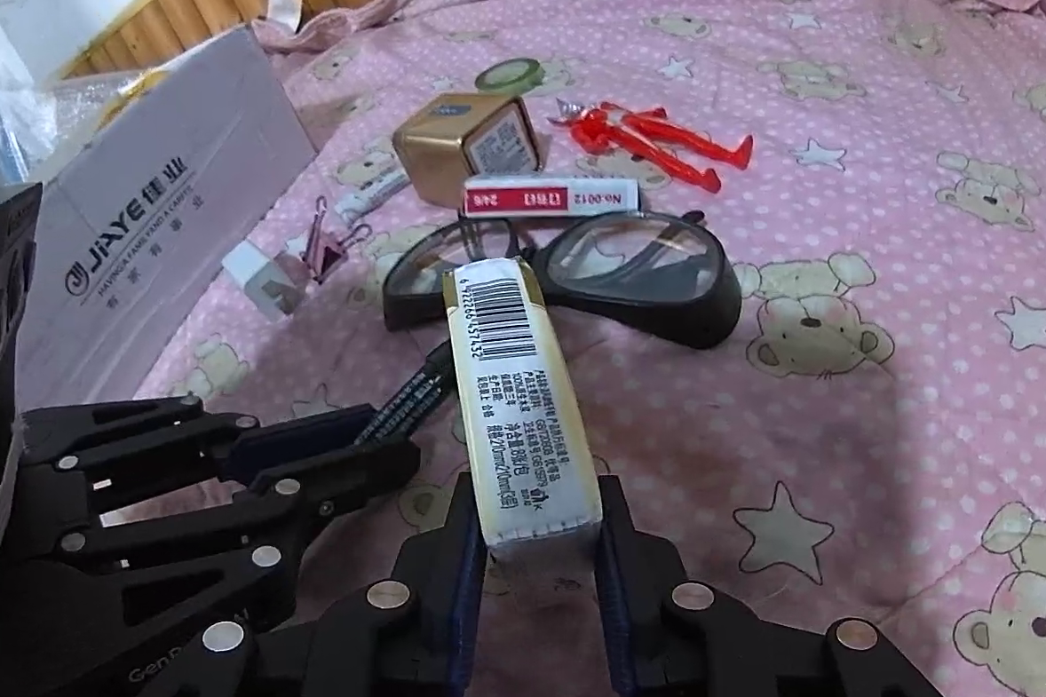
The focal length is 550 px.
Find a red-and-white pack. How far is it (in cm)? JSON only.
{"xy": [537, 194], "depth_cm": 20.9}
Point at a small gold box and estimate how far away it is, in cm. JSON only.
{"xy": [463, 135], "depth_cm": 22.9}
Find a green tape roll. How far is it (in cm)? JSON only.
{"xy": [518, 75], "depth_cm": 34.8}
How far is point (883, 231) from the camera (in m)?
0.19
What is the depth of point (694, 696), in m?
0.07
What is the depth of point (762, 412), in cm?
15.8
